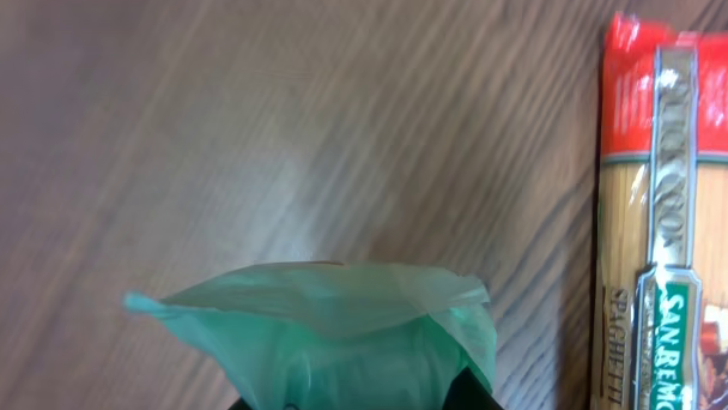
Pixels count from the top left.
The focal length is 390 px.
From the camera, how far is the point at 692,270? 6.8 inches
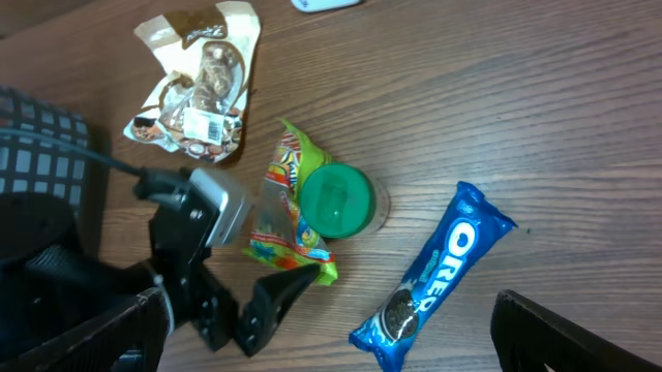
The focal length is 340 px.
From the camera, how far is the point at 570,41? 12.3 inches
